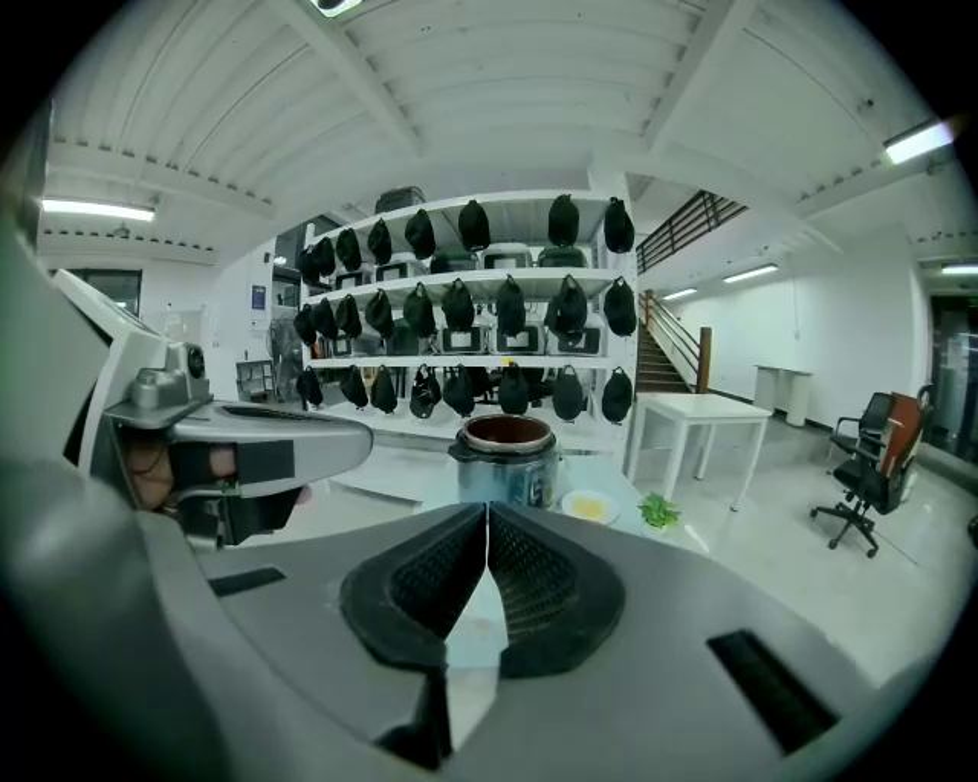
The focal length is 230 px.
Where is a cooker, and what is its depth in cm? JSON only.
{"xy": [505, 457], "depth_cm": 46.8}
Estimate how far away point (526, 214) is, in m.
1.13
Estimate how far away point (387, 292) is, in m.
1.18
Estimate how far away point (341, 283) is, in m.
1.36
